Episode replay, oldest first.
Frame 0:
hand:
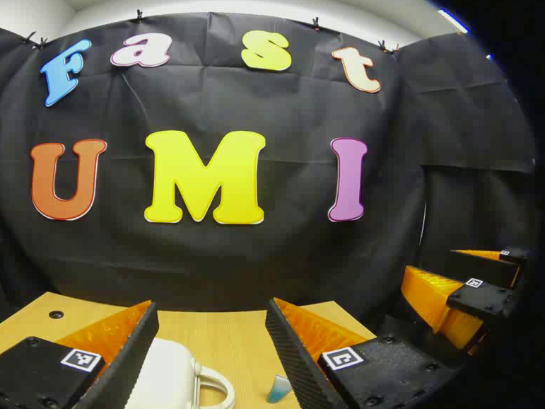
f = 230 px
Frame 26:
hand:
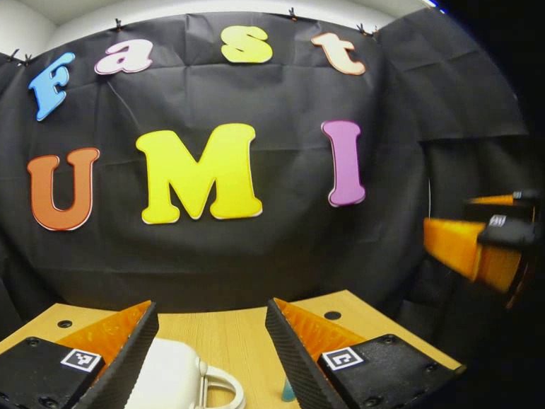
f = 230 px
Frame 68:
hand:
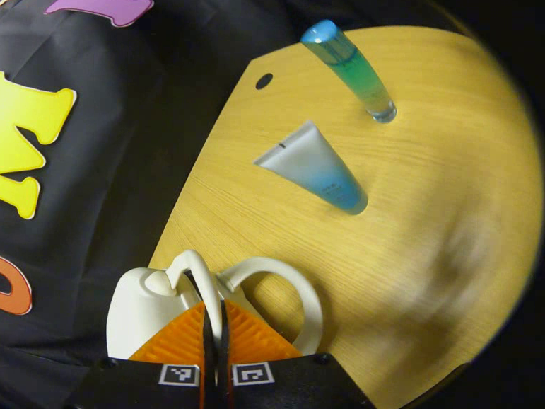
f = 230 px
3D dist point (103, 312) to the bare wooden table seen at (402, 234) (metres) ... 0.737
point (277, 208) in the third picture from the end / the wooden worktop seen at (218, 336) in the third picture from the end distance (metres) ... 0.433
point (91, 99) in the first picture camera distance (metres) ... 0.450
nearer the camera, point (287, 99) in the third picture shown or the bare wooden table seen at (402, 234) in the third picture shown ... bare wooden table seen at (402, 234) in the third picture shown
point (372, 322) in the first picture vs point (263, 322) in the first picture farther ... point (372, 322) in the first picture
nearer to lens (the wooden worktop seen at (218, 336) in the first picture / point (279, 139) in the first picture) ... wooden worktop seen at (218, 336) in the first picture
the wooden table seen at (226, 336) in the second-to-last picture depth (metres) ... 0.468
